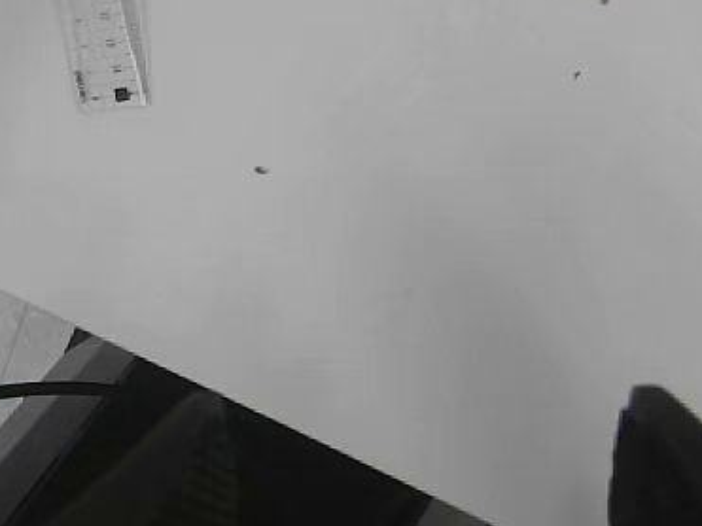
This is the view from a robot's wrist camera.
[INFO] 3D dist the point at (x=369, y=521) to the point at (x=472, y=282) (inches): 18.9
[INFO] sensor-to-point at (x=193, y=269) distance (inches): 14.6
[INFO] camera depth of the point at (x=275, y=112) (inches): 14.0
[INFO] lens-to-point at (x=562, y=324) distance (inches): 13.5
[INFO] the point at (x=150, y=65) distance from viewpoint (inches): 14.3
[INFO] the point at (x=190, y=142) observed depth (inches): 14.3
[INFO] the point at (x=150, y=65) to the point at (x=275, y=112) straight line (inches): 2.1
